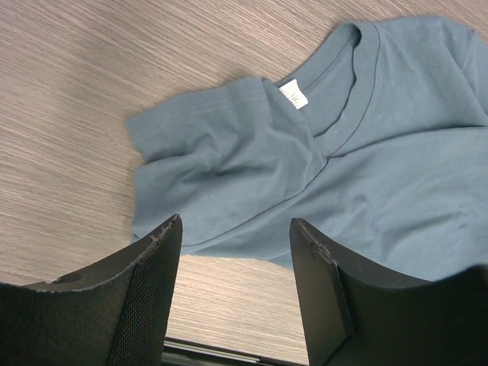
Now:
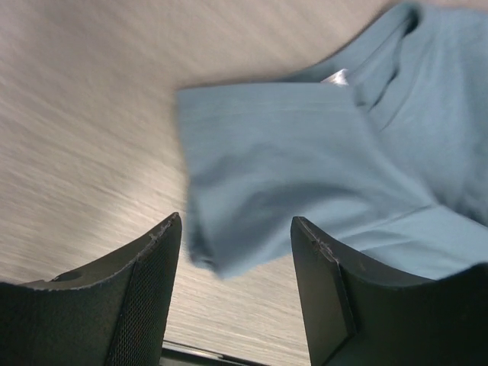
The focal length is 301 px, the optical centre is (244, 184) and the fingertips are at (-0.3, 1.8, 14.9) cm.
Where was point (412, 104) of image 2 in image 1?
[378, 103]
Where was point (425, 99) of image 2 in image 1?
[390, 96]
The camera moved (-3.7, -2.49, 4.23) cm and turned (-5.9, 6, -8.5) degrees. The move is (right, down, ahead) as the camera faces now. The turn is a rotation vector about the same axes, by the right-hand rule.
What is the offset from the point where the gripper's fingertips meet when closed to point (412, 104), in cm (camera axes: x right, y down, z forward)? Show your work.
Match in image 1: (378, 103)
Lens distortion: small
Without the rotation = (378, 103) rotated by (5.9, -6, 8.5) degrees = (358, 91)
Disparity in x = 358 - 412 = -54 px
Pixels from centre = 358 - 244 = 114 px
Depth = (focal length · move right - pixels from centre · move ahead) / disparity = (301 · (-3.7) - 114 · 4.23) / (-54) = (-1113.7 - 482.22) / (-54) = -1595.92 / (-54) = 29.6 cm
Right of the camera ≈ 16.8 cm
Down from the camera ≈ -8.1 cm
From the fingertips = (right, down, depth) - fingertips = (16.8, -8.1, 29.6) - (-0.3, 1.8, 14.9) = (17.1, -9.9, 14.7) cm
If I closed now, would that point be between the fingertips? no
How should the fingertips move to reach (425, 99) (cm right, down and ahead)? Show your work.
Match in image 1: (390, 96)
Lens distortion: small
Without the rotation = (390, 96) rotated by (5.9, -6, 8.5) degrees = (370, 87)
Disparity in x = 370 - 425 = -55 px
Pixels from centre = 370 - 244 = 126 px
Depth = (focal length · move right - pixels from centre · move ahead) / disparity = (301 · (-3.7) - 126 · 4.23) / (-55) = (-1113.7 - 532.98) / (-55) = -1646.68 / (-55) = 29.9 cm
Right of the camera ≈ 18.3 cm
Down from the camera ≈ -8.6 cm
From the fingertips = (right, down, depth) - fingertips = (18.3, -8.6, 29.9) - (-0.3, 1.8, 14.9) = (18.6, -10.4, 15.0) cm
If I closed now, would that point be between the fingertips? no
